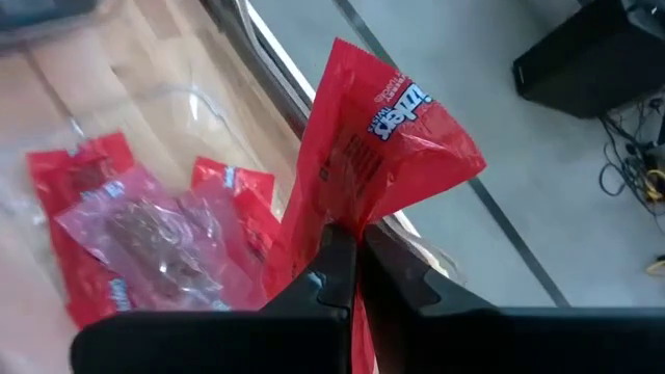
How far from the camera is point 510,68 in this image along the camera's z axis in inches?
77.55

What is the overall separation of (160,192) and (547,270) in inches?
68.36

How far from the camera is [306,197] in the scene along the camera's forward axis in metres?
0.116

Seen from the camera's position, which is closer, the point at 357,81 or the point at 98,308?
the point at 357,81

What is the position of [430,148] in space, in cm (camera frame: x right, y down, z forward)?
(2.7, -1.0, 9.2)

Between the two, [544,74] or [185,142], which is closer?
[185,142]

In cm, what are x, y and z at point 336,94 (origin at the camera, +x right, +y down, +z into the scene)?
(0.1, -2.8, 10.3)

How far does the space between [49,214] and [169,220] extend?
0.069m

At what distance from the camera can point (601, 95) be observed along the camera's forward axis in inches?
72.67

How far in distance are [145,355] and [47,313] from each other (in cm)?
21.3

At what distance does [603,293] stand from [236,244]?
2004mm

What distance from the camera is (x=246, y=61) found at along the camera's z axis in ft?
0.959

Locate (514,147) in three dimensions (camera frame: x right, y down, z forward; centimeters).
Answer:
(95.0, -20.0, 174.3)

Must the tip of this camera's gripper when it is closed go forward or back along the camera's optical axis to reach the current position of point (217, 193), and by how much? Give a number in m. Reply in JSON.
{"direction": "forward", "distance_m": 0.117}

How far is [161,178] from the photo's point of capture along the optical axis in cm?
23.5

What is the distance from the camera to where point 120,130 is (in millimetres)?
234

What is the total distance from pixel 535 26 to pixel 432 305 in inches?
109.12

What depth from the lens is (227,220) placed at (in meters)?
0.219

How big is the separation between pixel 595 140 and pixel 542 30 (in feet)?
2.663

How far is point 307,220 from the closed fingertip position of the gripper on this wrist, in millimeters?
21

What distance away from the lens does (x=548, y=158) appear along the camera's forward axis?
1.811 metres

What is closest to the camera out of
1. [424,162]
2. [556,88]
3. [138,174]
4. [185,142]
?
[424,162]

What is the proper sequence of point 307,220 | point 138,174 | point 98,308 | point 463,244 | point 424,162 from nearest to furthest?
point 424,162, point 307,220, point 98,308, point 138,174, point 463,244

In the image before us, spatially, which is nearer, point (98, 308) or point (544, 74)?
point (98, 308)

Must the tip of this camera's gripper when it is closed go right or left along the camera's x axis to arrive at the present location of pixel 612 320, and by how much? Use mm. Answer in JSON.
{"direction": "right", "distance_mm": 19}

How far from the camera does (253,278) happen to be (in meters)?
0.217

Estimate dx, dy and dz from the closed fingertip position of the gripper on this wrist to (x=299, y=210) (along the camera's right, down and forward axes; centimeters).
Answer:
(-2.2, -1.0, 1.0)
